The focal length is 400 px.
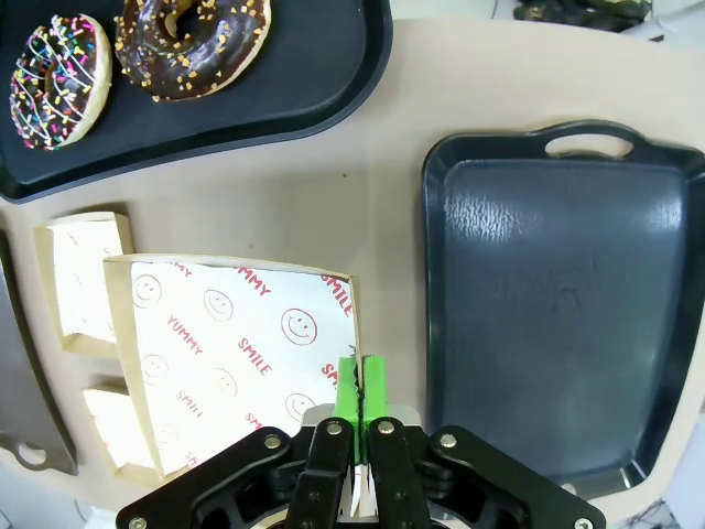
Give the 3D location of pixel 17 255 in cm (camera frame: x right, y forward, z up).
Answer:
(-41.5, 36.6, 2.2)

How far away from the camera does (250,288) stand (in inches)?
6.18

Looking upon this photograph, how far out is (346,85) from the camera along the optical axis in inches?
11.47

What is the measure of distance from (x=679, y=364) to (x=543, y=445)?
0.17 m

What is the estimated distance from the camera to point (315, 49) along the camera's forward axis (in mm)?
284

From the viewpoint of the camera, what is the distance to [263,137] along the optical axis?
0.980 feet

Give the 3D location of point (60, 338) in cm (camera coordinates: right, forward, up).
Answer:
(-34.8, 37.8, -7.8)

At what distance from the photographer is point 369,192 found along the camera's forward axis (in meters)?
0.32

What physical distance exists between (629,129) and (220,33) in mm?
326

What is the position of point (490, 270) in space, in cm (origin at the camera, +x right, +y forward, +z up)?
(11.4, 32.0, 0.2)

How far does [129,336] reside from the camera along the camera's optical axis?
17.6cm

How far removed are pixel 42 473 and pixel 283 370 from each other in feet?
2.28

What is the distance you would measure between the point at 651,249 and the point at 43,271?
0.64 m

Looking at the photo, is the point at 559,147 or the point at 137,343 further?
the point at 559,147

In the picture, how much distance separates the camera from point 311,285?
153 millimetres

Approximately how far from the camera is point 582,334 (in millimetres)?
328

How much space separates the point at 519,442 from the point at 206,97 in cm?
44.7

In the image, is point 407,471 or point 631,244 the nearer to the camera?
point 407,471

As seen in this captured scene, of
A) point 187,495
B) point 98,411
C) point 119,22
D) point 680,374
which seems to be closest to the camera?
point 187,495

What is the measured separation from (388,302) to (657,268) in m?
0.27

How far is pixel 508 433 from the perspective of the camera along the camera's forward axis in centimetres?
36.4

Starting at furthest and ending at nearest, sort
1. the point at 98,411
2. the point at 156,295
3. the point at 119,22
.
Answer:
the point at 98,411 > the point at 119,22 > the point at 156,295

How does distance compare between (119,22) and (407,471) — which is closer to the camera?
(407,471)
